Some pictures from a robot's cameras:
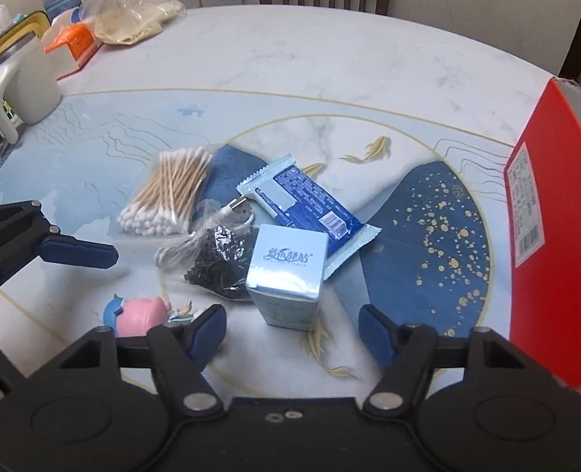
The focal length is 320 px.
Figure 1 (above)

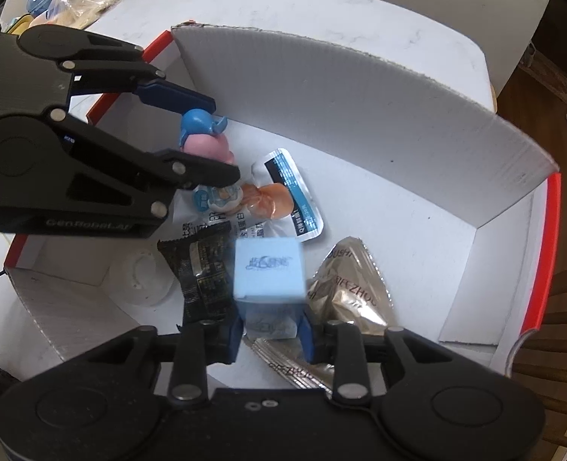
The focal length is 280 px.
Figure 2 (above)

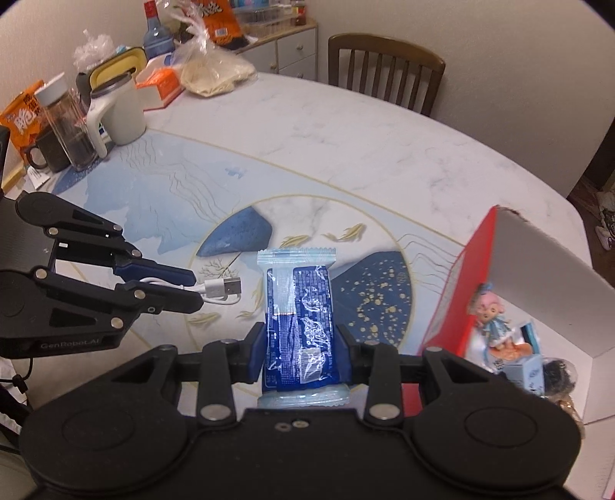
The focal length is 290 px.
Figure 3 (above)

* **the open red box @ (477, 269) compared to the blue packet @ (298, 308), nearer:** the blue packet
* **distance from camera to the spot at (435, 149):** 40.4 centimeters
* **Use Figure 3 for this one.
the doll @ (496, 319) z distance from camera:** 23.3 centimeters
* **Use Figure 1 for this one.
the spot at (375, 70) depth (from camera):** 29.4 centimeters
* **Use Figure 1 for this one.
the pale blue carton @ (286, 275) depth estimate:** 12.3 centimeters
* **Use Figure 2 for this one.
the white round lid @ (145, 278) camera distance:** 21.4 centimeters
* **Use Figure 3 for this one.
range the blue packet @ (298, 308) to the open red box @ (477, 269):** 13.6 centimeters
